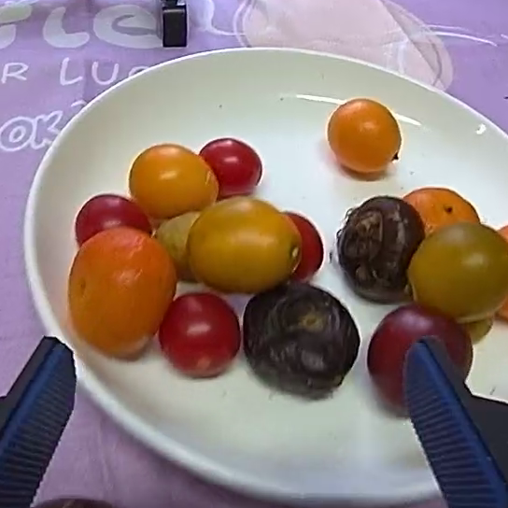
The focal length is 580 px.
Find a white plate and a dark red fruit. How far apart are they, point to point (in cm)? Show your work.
White plate: at (337, 450), depth: about 19.1 cm
Dark red fruit: at (202, 331), depth: about 19.7 cm
Difference across the image: about 6.5 cm
Depth difference = 19.7 - 19.1 = 0.6 cm
Distance = sqrt(difference across the image^2 + depth difference^2) = sqrt(6.5^2 + 0.6^2) = 6.5 cm
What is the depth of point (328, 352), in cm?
19.8
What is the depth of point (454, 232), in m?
0.200
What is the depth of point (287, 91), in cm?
32.7
